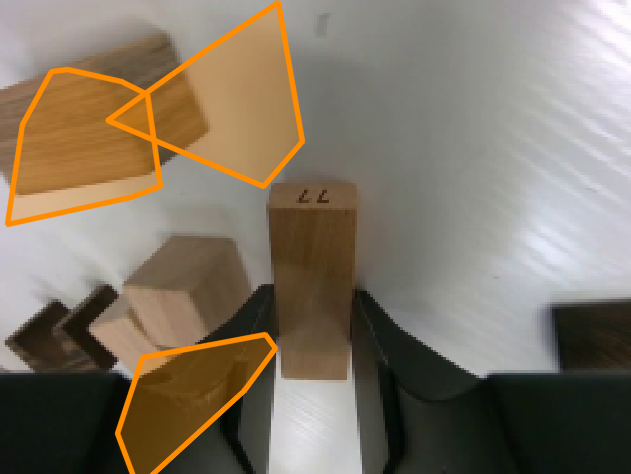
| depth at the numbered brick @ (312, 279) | 0.13 m |
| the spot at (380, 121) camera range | 0.11 m |
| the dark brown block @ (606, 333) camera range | 0.12 m |
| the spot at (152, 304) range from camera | 0.14 m |
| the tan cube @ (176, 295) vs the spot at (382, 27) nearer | The spot at (382, 27) |
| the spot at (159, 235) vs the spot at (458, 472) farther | The spot at (159, 235) |
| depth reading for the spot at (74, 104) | 0.10 m |
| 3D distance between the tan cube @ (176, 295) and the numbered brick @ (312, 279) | 0.05 m |
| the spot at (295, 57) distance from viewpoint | 0.11 m |
